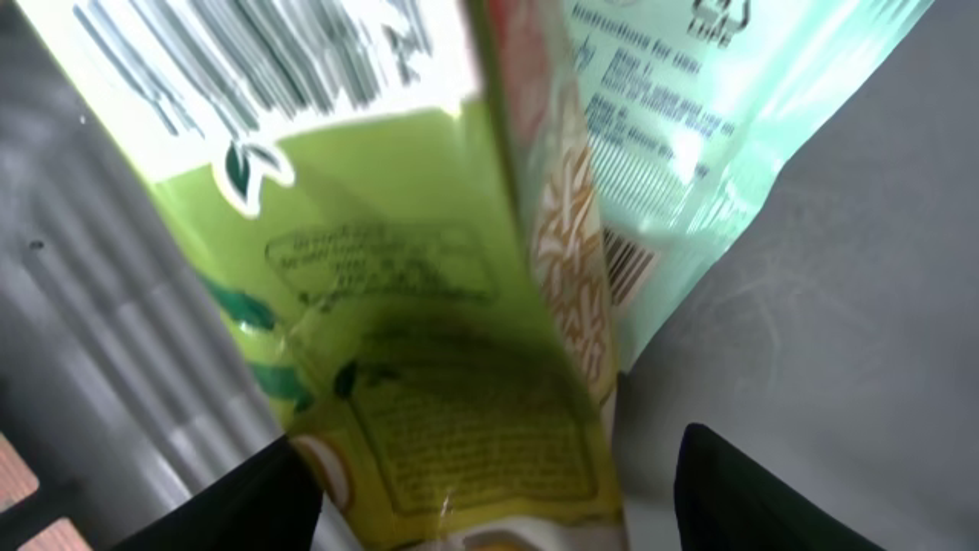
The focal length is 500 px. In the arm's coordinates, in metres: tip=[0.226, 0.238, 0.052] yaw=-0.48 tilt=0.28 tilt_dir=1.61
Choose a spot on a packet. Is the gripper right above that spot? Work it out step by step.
Packet: at (715, 77)
Spot straight below the gripper: (486, 452)
Offset right in the picture ≈ 0.037 m
Offset up in the picture ≈ 0.069 m
Picture right, in the arm's axes = (cos(yaw), sin(yaw)) = (cos(-0.48), sin(-0.48)) = (0.887, -0.462)
Picture up, in the arm's axes = (-sin(yaw), cos(yaw)) = (0.462, 0.887)
Move = offset right · picture right + offset up · picture up = 0.037 · (0.887, -0.462) + 0.069 · (0.462, 0.887) = (0.065, 0.044) m
New position = tip + move = (0.226, 0.238) + (0.065, 0.044) = (0.291, 0.282) m
Length of the move = √(0.065² + 0.044²) = 0.078 m
Lined up (within 0.02 m)? 0.078 ≥ 0.02, so no
